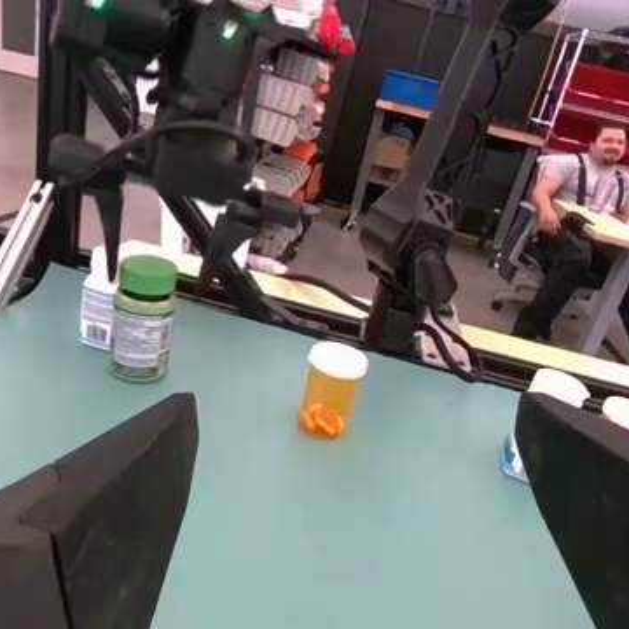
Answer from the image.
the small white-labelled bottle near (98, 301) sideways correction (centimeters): left 18.1
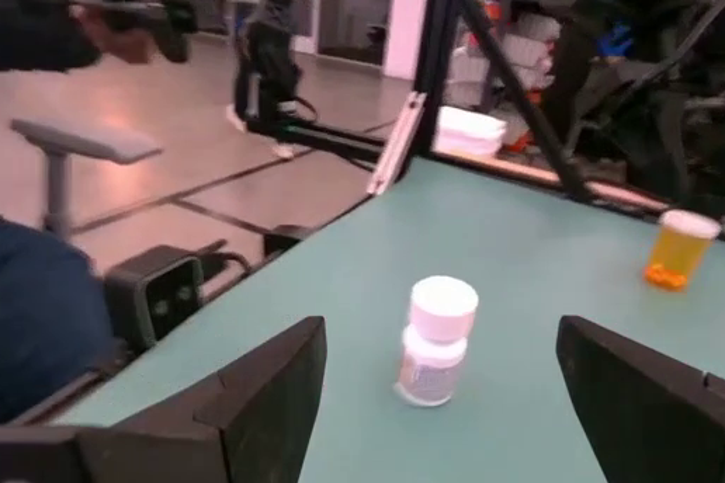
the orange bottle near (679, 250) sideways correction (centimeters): right 24.5
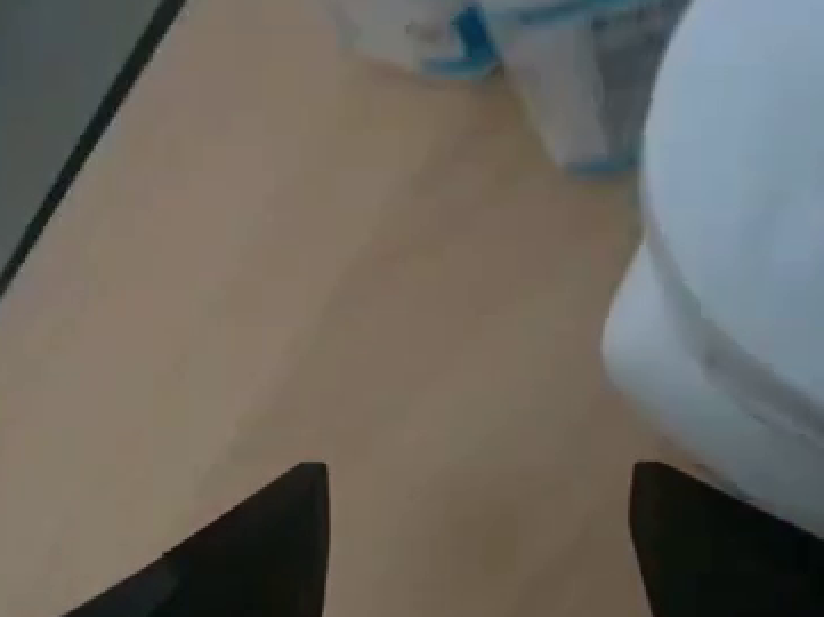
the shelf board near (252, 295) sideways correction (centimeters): left 4.3
